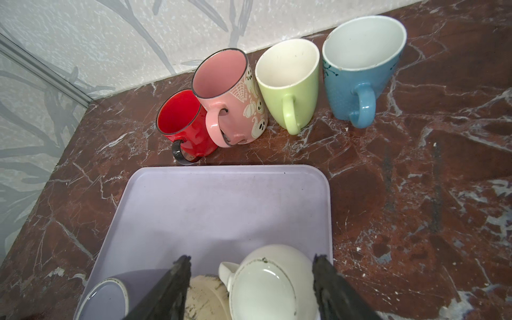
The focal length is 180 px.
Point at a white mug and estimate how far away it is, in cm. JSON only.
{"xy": [269, 283], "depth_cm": 13.5}
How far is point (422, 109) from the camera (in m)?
0.25
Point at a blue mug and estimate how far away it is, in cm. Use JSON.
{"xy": [363, 47], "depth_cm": 22.6}
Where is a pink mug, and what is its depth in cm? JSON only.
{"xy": [240, 96], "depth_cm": 23.6}
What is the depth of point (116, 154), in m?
0.45
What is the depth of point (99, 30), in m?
0.46
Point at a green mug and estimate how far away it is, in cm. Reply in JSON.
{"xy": [287, 66], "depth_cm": 26.5}
